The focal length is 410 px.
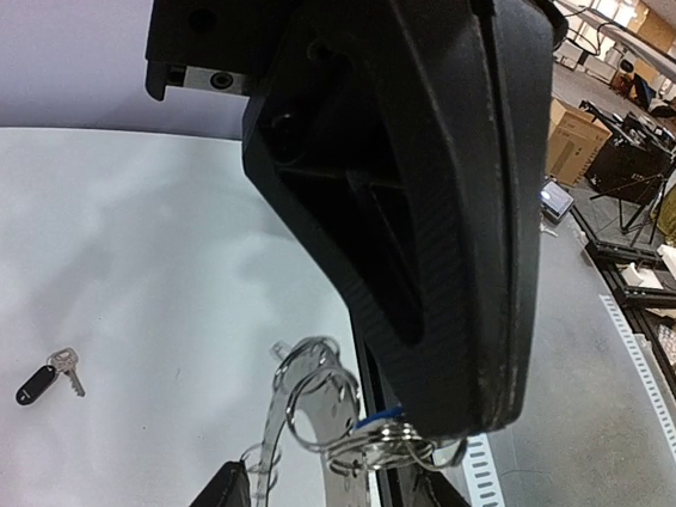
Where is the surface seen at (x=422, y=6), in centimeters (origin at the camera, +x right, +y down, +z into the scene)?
(1.3, -3.5, 5.1)

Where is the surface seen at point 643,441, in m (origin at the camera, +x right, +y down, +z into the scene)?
(0.419, 0.249, 0.410)

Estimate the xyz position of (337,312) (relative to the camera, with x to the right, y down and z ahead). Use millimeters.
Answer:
(-1, 64, 440)

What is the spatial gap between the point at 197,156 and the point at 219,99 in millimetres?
112

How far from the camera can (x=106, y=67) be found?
1.747ft

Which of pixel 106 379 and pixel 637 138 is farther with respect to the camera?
pixel 637 138

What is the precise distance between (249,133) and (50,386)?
1.115 ft

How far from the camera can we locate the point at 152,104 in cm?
59.5

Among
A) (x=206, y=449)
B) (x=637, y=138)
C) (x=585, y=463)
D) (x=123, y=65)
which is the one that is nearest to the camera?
(x=206, y=449)

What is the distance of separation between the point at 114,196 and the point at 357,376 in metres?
0.371

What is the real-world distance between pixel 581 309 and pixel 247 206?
51.8 cm

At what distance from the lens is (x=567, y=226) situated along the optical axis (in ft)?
2.373

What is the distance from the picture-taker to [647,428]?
16.80 inches

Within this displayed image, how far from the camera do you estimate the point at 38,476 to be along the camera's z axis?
9.22 inches

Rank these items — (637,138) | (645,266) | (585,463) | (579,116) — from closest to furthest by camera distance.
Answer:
(585,463) → (645,266) → (579,116) → (637,138)

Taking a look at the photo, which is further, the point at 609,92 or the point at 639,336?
the point at 609,92

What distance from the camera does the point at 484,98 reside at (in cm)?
5.4

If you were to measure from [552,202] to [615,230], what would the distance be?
237.5cm

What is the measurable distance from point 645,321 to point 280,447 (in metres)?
0.665

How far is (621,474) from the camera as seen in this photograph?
36.9 cm

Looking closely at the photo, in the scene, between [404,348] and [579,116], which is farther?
[579,116]

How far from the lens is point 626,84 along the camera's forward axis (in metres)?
4.006

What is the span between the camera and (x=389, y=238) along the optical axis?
0.081 metres
